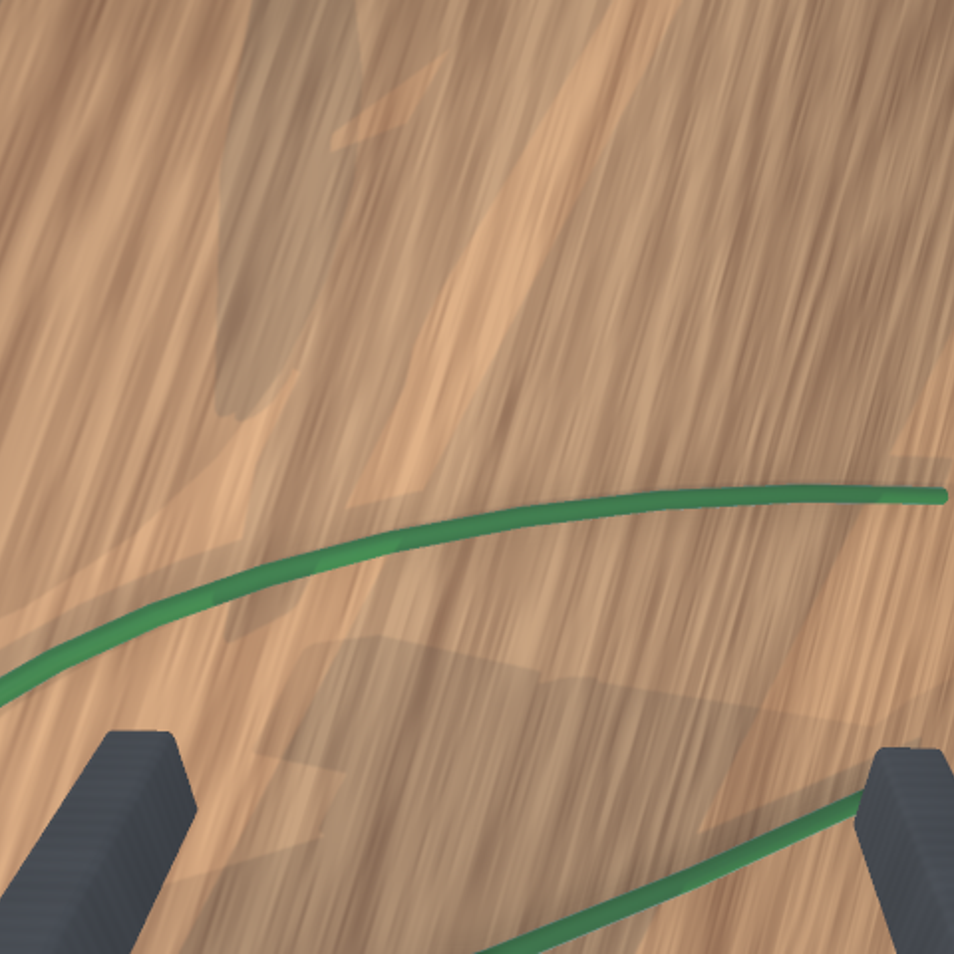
> For alignment with the spot at column 380, row 881, how much vertical motion in the tool frame does the gripper need in mm? Format: JSON Use signs: + is down.
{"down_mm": 35}
> Give the distance from the end effector fingertips to the spot at column 394, row 28. (Unit: mm) Format: JSON
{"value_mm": 117}
> How far does the hand need to go straight ahead to be even with the spot at column 670, row 648 in mm? Format: JSON
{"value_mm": 41}
